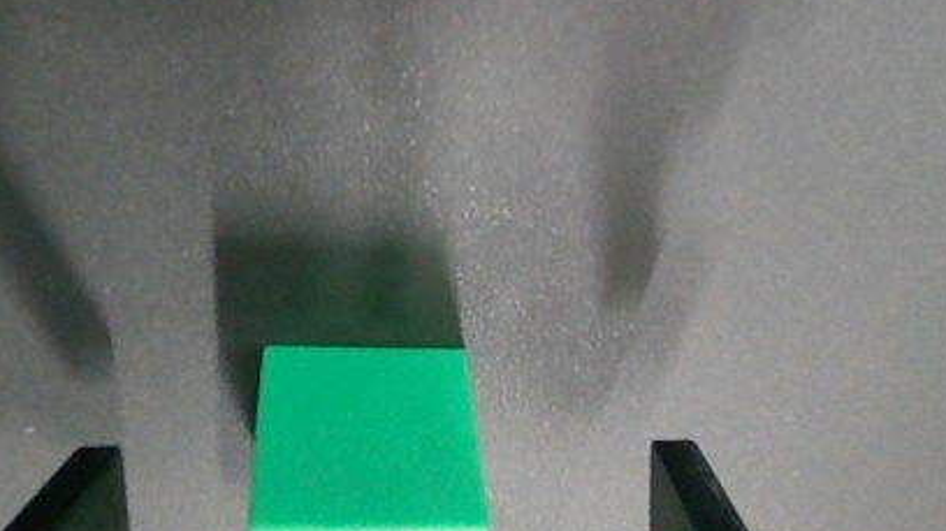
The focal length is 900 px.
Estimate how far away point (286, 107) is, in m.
0.121
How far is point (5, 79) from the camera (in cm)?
11.5
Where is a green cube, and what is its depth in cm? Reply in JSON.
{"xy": [372, 495], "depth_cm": 13.3}
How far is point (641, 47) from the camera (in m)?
0.121
